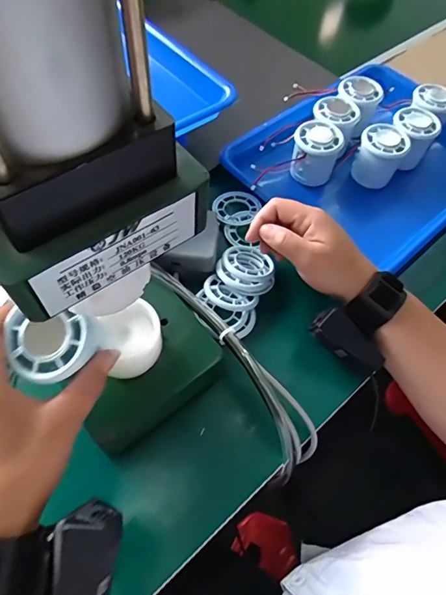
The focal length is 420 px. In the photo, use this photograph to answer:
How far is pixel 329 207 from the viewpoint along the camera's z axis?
0.605 m

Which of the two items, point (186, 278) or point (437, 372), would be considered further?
point (186, 278)

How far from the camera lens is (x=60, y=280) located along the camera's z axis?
16.3 cm

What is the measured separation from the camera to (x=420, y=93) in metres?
0.556

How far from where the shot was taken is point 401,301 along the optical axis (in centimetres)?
37.4

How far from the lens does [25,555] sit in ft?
0.714

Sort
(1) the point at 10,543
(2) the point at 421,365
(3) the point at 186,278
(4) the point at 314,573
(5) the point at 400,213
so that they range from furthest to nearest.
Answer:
1. (5) the point at 400,213
2. (3) the point at 186,278
3. (2) the point at 421,365
4. (4) the point at 314,573
5. (1) the point at 10,543

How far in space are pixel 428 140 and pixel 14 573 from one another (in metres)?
0.583

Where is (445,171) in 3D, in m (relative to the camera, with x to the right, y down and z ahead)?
(0.317, -0.179, 0.591)

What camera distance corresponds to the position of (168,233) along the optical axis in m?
0.191

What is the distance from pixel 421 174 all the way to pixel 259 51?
1.080ft

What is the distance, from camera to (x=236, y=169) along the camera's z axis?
49.8 cm

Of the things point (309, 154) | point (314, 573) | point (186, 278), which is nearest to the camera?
point (314, 573)

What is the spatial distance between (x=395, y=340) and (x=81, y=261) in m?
0.309

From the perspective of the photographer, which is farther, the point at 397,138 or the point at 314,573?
the point at 397,138

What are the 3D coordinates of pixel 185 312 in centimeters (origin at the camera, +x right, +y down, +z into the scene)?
(-3.3, 1.4, 37.1)

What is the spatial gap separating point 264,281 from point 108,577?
0.284 meters

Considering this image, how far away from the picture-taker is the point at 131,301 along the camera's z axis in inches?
9.77

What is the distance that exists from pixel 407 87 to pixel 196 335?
1.795ft

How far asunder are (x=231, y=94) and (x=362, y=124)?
0.189 m

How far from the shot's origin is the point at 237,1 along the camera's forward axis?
44.28 inches

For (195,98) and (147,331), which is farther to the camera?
(195,98)

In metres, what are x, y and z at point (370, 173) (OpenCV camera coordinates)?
(0.182, -0.153, 0.513)
